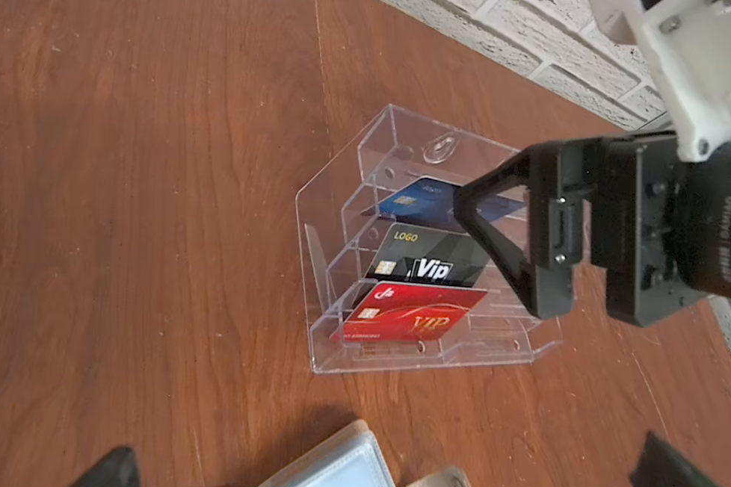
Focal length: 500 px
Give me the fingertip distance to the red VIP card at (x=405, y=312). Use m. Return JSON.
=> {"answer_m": 0.196}
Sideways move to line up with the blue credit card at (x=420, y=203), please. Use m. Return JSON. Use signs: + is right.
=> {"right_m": 0.017}
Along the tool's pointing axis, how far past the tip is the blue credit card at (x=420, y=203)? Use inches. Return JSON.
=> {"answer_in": 6.9}
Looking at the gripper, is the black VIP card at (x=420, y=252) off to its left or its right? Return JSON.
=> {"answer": "right"}
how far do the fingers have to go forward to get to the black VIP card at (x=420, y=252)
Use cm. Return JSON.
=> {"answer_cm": 16.5}
